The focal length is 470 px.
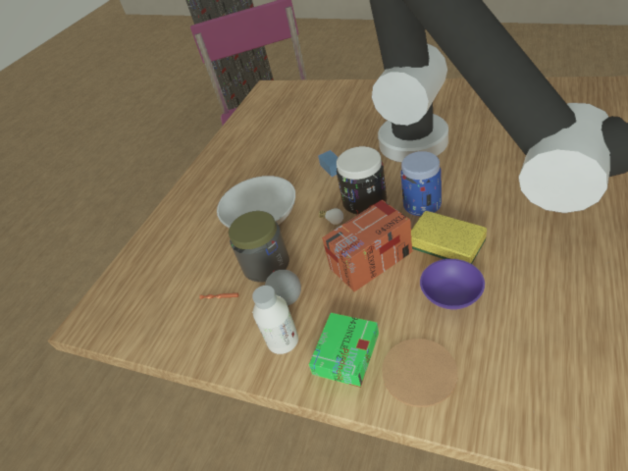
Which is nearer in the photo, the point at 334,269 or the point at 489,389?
the point at 489,389

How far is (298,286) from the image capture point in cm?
72.0

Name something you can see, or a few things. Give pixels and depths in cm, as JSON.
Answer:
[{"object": "jar", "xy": [360, 179], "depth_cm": 79.9}, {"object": "box", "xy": [344, 349], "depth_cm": 63.4}, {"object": "bowl", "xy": [257, 198], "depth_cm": 93.7}]

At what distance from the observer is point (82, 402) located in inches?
68.42

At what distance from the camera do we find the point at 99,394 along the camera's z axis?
68.82 inches

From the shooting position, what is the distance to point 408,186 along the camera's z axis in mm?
786

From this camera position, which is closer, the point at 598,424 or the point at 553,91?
the point at 598,424

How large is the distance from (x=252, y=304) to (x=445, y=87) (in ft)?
2.332

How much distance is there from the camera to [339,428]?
148.9 cm

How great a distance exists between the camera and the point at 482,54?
66.1cm

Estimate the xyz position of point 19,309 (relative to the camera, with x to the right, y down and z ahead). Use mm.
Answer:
(-1345, 338, 2158)

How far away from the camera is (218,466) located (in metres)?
1.477

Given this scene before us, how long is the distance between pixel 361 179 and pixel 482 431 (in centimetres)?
42.3

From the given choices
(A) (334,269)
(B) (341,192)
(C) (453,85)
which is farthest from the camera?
(C) (453,85)

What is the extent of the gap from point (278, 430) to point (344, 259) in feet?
3.385

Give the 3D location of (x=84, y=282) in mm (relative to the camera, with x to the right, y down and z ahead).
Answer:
(-1068, 217, 2205)

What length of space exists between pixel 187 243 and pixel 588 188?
0.663 metres

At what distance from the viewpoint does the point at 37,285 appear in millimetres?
2254
